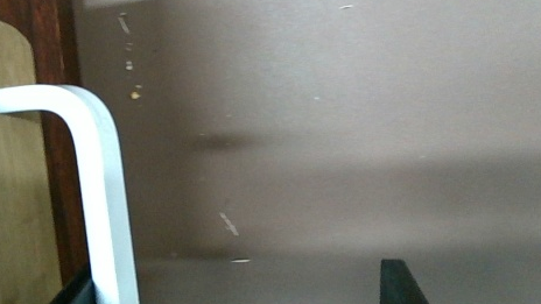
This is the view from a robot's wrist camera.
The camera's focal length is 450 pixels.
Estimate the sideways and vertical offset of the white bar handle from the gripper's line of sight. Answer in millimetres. 47 mm to the left; 61 mm up
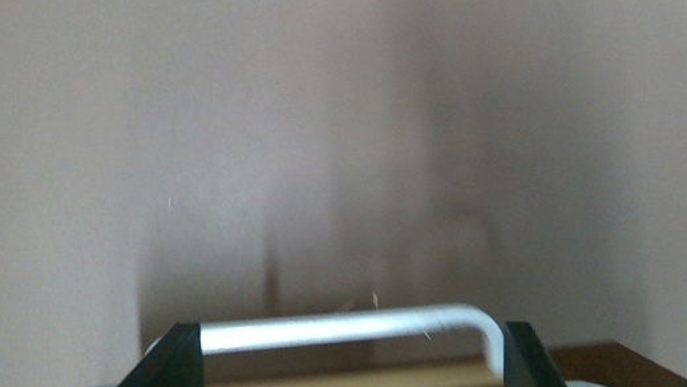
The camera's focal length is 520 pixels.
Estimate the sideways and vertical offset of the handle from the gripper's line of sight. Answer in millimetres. 86 mm to the left; 63 mm down
